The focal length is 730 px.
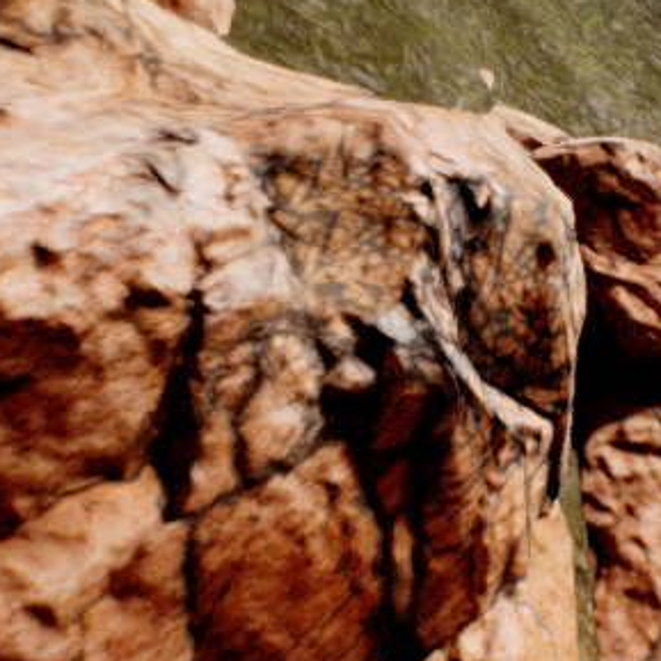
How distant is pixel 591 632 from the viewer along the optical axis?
1631cm

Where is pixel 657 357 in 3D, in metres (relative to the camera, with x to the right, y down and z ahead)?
(8.90, 0.78, 19.00)

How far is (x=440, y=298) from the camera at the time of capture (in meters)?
13.0

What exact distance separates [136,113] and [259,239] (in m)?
4.61

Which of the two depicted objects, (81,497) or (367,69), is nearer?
(81,497)

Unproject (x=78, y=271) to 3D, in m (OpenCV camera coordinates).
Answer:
(-3.11, -0.85, 10.12)

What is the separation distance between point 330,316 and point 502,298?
4.34 meters

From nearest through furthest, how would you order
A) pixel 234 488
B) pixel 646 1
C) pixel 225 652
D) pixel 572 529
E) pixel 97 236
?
pixel 97 236 < pixel 234 488 < pixel 225 652 < pixel 572 529 < pixel 646 1

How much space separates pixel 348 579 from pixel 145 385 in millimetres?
4682

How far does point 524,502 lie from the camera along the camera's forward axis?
1512cm

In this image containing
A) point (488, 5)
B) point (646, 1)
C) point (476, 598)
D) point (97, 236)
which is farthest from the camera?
point (646, 1)

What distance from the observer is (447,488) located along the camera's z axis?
13.1m

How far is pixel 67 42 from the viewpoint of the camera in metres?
16.2

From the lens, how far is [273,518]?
11.4 meters

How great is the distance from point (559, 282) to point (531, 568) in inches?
242

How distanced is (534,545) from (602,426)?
4.26 metres

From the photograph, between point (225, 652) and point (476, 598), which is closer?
point (225, 652)

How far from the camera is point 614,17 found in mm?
36429

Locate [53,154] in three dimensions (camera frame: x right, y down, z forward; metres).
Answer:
(-3.92, -2.64, 11.31)

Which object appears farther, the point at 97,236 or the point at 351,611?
the point at 351,611

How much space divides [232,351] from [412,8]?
21.4 metres

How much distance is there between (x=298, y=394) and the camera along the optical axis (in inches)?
444

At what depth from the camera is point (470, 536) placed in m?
13.8
